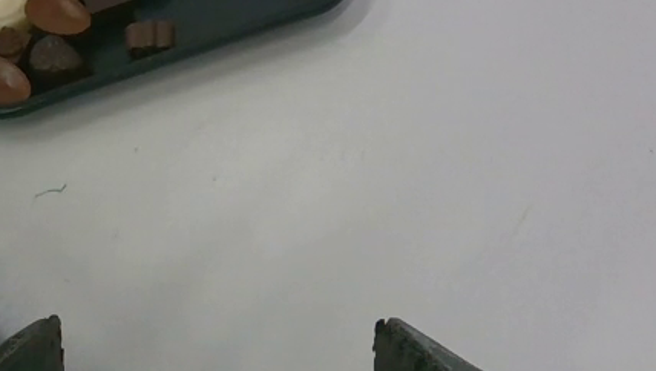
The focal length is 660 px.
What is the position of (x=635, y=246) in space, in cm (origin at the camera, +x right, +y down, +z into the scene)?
(15.4, 3.2, 36.3)

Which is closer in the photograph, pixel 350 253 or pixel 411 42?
pixel 350 253

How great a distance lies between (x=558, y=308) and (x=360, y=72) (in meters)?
0.162

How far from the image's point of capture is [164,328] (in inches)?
11.93

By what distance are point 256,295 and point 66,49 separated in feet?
0.548

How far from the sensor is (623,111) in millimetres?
401

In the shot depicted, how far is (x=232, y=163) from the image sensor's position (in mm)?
348

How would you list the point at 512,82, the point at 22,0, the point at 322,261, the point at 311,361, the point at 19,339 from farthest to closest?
the point at 512,82 → the point at 22,0 → the point at 322,261 → the point at 311,361 → the point at 19,339

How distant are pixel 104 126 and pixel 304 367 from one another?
0.164 meters

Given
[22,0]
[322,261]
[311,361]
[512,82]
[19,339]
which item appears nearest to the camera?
[19,339]

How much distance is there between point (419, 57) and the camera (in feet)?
1.304

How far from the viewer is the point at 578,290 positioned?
0.347 metres

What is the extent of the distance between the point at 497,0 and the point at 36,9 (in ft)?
0.874

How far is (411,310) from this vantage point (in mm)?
328

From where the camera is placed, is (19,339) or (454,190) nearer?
(19,339)

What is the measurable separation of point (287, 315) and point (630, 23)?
0.273 metres

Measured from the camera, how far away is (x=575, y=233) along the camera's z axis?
36.1 cm

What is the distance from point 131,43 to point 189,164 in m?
0.072

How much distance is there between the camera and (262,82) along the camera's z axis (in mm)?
374

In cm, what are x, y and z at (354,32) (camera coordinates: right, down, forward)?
(1.3, -8.7, 39.9)

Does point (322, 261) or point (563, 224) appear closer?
point (322, 261)

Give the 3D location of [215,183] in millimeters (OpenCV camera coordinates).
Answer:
(-59, -1, 342)

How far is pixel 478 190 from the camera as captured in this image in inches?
14.32
